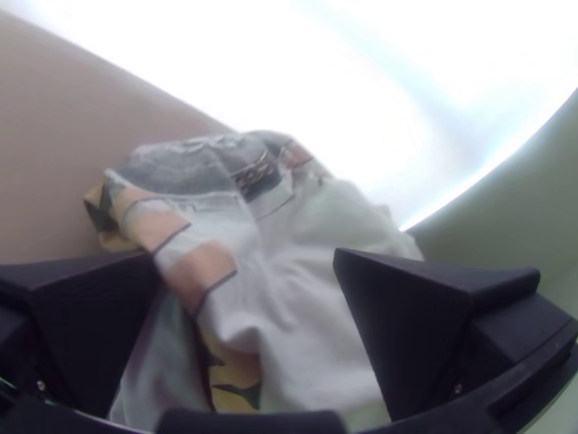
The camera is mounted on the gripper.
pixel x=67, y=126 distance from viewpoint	18 centimeters
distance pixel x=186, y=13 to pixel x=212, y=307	51 centimeters
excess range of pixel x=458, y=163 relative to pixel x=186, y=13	14 centimeters
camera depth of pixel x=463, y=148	48 centimeters
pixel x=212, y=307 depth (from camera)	10 centimeters
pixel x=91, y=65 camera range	23 centimeters
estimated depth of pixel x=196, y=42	42 centimeters
